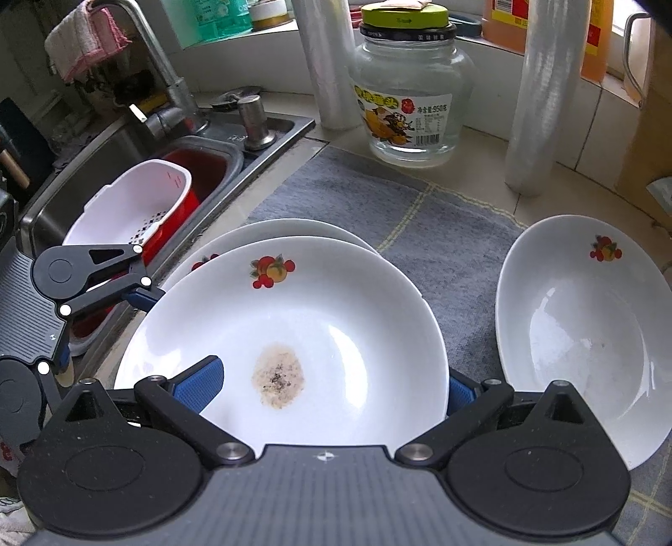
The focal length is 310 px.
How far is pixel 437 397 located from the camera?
0.353ft

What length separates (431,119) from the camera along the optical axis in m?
0.221

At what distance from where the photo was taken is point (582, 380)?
0.149 m

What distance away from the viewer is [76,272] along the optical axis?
0.150m

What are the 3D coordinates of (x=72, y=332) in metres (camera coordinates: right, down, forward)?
(-0.301, 0.054, 0.276)

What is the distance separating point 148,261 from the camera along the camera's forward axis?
278 millimetres

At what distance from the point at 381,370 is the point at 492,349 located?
8.5 cm

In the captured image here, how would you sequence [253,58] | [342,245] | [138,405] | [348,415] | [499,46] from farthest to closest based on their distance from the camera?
[253,58], [499,46], [342,245], [348,415], [138,405]

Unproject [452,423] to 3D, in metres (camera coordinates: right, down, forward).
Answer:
(0.030, 0.033, 0.065)

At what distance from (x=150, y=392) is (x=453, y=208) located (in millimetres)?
239

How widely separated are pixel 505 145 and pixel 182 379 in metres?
0.357

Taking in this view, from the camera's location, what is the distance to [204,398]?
0.113 meters

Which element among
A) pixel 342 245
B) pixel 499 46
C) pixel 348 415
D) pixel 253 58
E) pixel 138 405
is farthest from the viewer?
pixel 253 58

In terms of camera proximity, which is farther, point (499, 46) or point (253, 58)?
point (253, 58)

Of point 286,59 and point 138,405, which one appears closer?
point 138,405

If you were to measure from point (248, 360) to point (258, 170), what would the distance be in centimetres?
21.5

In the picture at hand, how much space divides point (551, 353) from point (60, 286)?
0.314 metres

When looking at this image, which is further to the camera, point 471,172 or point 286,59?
point 286,59

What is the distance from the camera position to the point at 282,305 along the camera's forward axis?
18.2 cm

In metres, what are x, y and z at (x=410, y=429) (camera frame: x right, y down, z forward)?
(0.033, 0.056, 0.110)

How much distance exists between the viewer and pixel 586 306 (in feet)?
0.553

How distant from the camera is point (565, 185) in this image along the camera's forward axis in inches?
9.20

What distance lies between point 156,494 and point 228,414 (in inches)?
4.74
